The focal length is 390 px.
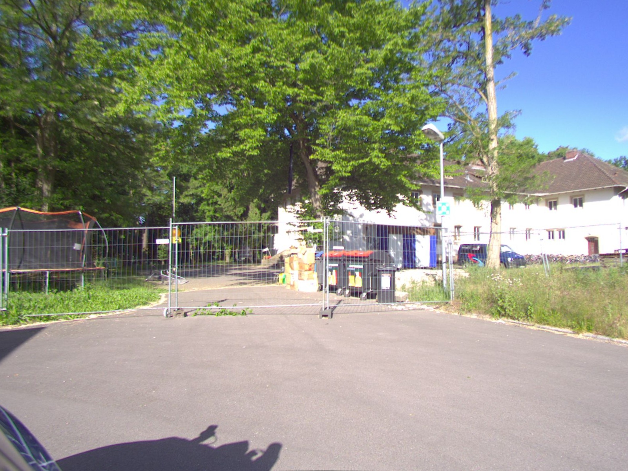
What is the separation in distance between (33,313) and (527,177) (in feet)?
59.6

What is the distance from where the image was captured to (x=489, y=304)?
879 cm

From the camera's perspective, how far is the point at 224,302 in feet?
37.5

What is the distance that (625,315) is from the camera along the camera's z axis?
20.9 ft

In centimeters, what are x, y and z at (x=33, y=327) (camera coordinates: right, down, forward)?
(-576, 183, 823)

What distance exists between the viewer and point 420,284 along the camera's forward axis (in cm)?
1241

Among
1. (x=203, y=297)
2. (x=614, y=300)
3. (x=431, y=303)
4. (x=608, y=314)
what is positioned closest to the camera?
(x=608, y=314)

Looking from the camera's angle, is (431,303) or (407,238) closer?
(431,303)

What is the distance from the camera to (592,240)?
129ft

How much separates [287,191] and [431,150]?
23.2 feet

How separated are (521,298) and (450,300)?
89.9 inches

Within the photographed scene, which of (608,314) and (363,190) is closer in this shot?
(608,314)

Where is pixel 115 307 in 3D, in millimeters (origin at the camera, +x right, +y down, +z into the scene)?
(-5015, 1781, 10093)

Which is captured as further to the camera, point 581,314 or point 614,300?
point 614,300

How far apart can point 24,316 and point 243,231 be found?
3438cm

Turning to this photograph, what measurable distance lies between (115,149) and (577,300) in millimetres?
25613

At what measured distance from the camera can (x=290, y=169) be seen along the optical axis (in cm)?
1811

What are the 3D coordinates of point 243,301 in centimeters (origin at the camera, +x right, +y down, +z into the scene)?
(-205, 187, 1159)

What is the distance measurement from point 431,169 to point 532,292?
8.28 meters

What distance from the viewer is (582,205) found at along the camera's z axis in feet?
139

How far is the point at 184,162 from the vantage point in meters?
20.1

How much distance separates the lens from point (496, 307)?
8444mm

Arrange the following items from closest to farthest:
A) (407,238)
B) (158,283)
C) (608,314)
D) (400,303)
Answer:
1. (608,314)
2. (400,303)
3. (407,238)
4. (158,283)
